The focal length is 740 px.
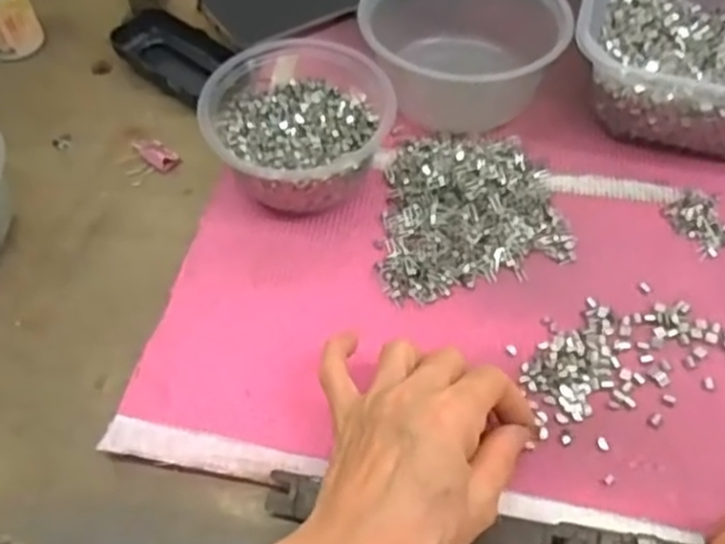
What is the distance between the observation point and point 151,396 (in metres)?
0.400

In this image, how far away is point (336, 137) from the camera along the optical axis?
47.2 cm

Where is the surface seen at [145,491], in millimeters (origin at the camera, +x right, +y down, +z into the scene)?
(-112, 113, 384)

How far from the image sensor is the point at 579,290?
0.438 m

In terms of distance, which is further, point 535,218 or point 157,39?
point 157,39

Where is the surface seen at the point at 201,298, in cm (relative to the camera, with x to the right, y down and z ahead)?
(-9.5, 1.5, 43.6)

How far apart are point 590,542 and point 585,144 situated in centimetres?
27.1

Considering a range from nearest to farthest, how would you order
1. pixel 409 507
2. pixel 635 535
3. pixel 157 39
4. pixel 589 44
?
pixel 409 507, pixel 635 535, pixel 589 44, pixel 157 39

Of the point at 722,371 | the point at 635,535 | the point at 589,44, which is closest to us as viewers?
the point at 635,535

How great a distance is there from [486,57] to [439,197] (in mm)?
128

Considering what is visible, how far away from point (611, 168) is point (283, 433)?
0.284m

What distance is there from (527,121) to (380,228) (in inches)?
5.18

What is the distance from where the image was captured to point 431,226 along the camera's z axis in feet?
1.502

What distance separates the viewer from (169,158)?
50.4 cm

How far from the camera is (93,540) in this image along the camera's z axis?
1.218 ft

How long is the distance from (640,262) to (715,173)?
94 millimetres

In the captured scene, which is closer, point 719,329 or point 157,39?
point 719,329

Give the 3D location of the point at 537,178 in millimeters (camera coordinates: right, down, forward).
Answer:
(113, -60, 478)

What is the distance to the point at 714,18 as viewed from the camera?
540mm

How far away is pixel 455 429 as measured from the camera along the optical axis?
1.034 feet

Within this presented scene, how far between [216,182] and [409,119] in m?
0.140

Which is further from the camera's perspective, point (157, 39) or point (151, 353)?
point (157, 39)

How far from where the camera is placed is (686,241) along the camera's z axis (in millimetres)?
455
